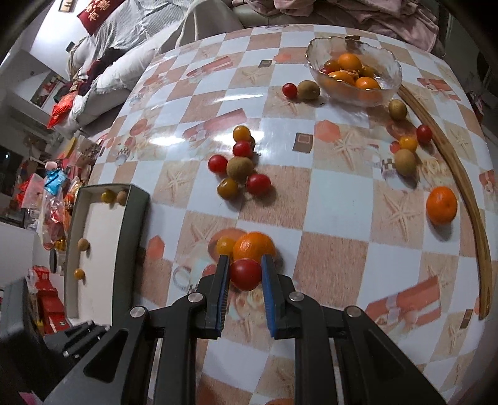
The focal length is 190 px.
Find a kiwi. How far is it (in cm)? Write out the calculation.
Pixel: (238, 168)
Endpoints: (233, 179), (247, 157)
Span in pixels = √((247 − 233)² + (179 − 157)²) = 26 px
Physical span ≈ 2.6 cm
Depth = focal length × physical span ÷ span in pixels = 190 × 2.6 ÷ 26 = 19.0 cm
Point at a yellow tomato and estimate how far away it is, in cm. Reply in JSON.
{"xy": [224, 245], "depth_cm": 17.3}
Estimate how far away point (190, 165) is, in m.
0.23
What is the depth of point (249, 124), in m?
0.22
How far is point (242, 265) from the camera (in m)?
0.11
